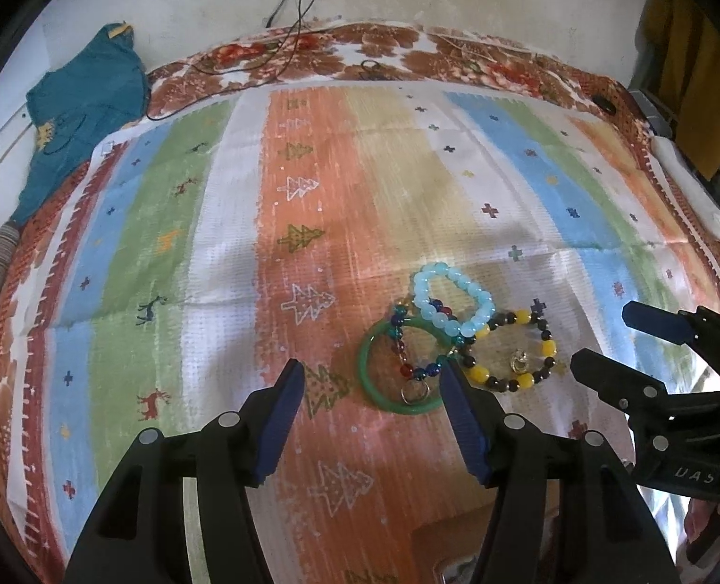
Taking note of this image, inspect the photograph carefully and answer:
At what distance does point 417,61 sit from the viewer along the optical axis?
49.2cm

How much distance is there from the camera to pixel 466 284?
0.746 ft

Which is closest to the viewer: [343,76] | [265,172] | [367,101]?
[265,172]

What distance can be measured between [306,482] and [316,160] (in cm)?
30.9

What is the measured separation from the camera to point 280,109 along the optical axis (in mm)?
365

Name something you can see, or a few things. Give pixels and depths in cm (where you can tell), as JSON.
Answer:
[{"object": "striped cloth", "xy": [318, 195], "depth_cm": 27.7}, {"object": "light blue bead bracelet", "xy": [453, 296]}, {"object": "multicoloured bead chain", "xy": [403, 355]}, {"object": "teal cloth", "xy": [82, 111]}, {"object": "small metal earring", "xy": [520, 362], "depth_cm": 19.8}, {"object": "green bangle", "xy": [363, 374]}]

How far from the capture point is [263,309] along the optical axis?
215 millimetres

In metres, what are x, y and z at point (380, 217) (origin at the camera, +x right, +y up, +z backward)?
(0.018, 0.069, -0.264)

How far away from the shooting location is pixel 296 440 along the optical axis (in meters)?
0.169

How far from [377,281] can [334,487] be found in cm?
15.7

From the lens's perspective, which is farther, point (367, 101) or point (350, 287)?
point (367, 101)

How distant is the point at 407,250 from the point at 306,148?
0.187 m

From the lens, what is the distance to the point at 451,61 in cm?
50.3

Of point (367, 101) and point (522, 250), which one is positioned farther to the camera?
point (367, 101)

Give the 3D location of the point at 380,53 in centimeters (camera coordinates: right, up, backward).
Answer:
(4.1, 54.2, -49.3)

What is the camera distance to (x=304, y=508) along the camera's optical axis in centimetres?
14.3

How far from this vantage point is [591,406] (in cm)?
17.3

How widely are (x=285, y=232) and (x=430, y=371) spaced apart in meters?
0.170
